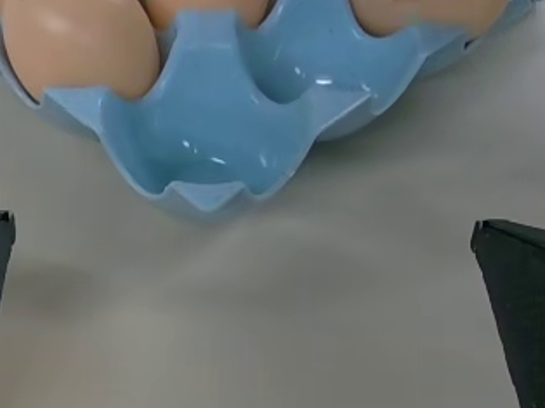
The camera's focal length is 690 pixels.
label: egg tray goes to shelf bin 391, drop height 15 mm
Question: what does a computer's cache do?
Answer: it keeps frequently used data close at hand so the computer can get to it faster.

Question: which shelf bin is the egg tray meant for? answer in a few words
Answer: shelf bin 391

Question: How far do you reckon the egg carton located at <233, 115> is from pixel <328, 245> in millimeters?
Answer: 43

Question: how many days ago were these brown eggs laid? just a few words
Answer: can't tell from the photo

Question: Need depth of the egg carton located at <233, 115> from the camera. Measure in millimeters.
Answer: 181

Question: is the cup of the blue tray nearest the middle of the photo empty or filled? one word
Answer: empty

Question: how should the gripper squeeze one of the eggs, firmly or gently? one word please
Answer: gently

